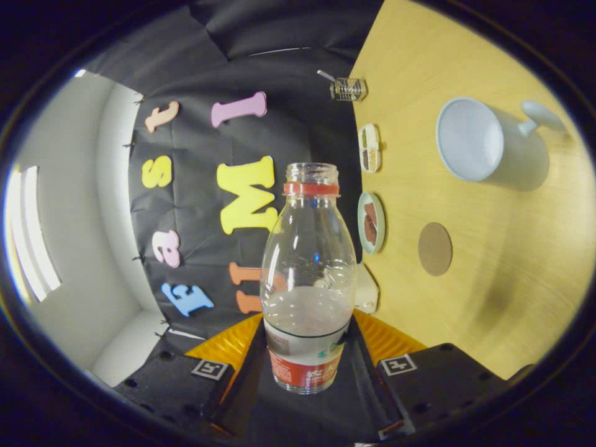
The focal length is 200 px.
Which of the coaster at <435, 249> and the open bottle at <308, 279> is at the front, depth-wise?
the open bottle
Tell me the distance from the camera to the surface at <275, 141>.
80.3 centimeters
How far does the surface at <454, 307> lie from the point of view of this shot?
23.4 centimeters
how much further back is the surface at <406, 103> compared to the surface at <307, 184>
23.9 centimeters
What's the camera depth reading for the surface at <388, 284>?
52.1 centimeters
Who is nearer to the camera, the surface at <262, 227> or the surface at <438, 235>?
the surface at <438, 235>
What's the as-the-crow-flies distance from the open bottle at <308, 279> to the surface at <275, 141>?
83.4 centimeters
